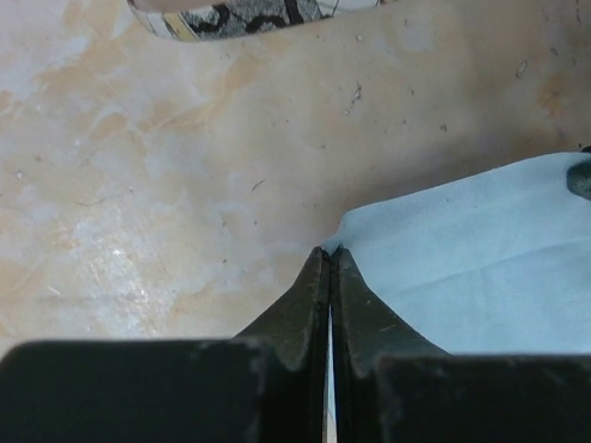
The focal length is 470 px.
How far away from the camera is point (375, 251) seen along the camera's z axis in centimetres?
15.8

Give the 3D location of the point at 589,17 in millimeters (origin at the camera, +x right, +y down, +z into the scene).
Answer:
(105, -73, 155)

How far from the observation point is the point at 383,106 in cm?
16.3

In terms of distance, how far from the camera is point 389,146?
166 millimetres

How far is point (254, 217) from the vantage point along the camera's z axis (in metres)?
0.173

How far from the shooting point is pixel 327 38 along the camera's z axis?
0.159 metres

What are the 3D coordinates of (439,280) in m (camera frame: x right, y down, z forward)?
(0.055, 0.022, 0.173)

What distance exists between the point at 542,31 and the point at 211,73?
0.388 ft

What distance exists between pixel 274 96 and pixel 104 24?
62mm

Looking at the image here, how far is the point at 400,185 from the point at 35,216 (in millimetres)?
133

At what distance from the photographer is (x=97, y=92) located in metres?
0.164

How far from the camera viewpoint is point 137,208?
0.173 metres

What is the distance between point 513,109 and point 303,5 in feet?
0.310

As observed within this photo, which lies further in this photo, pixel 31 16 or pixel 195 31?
pixel 31 16

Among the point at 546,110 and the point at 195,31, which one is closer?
the point at 195,31

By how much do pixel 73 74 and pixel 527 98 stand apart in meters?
0.160

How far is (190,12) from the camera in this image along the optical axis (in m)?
0.109

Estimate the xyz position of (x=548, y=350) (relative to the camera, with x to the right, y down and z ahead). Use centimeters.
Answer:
(10.2, 5.2, 18.2)

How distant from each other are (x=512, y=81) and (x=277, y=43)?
85 millimetres

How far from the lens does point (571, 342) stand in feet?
0.591
